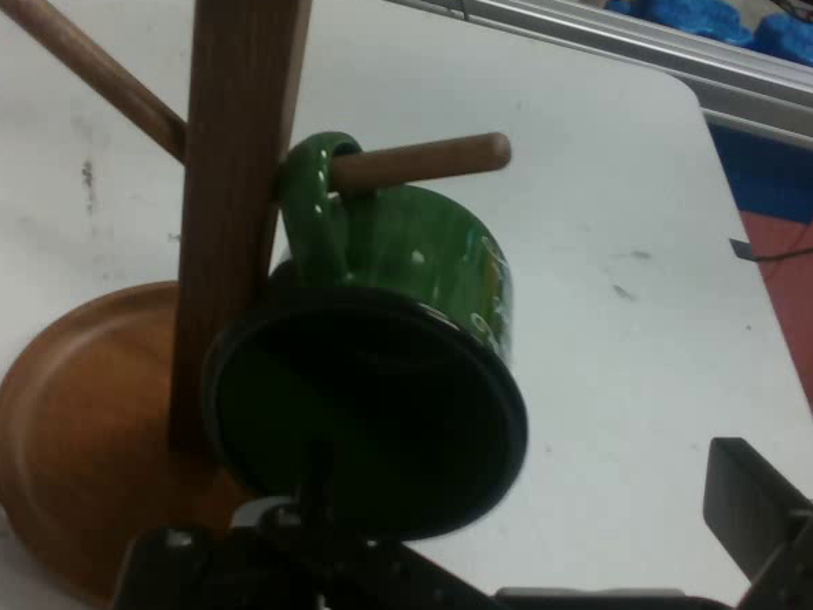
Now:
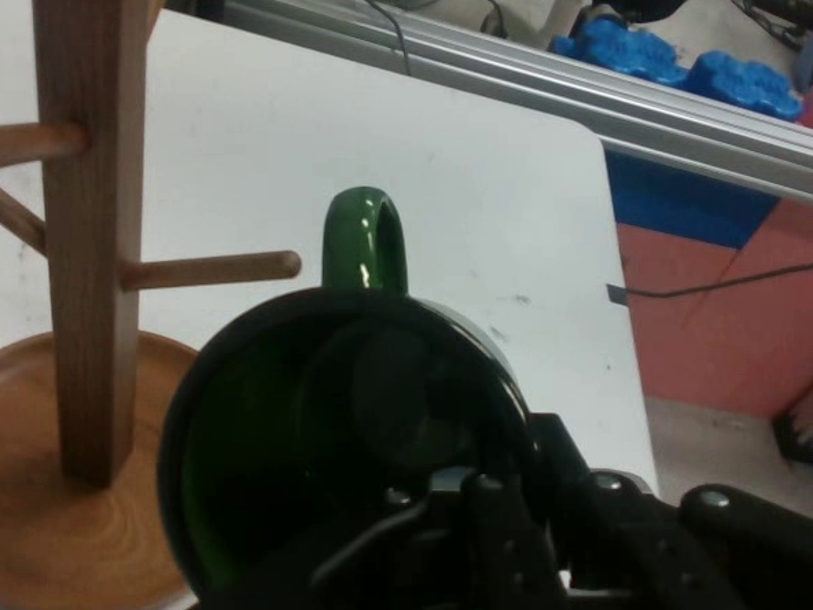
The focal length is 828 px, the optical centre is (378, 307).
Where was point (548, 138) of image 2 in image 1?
[639, 88]
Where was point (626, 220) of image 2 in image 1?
hidden
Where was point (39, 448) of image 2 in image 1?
[137, 416]
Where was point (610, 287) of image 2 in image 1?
[734, 242]
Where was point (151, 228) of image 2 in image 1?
hidden
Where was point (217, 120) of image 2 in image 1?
hidden
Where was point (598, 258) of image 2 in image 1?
[714, 212]
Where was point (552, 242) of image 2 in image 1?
[663, 195]
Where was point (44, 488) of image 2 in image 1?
[147, 462]
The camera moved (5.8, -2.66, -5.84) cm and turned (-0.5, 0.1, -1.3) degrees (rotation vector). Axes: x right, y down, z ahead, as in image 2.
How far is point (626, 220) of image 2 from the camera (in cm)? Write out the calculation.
Same point in image 1: hidden, so can't triangulate
Estimated depth ≈ 106.2 cm
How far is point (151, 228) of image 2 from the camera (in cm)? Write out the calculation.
Same point in image 1: hidden, so can't triangulate
Estimated depth ≈ 50.6 cm
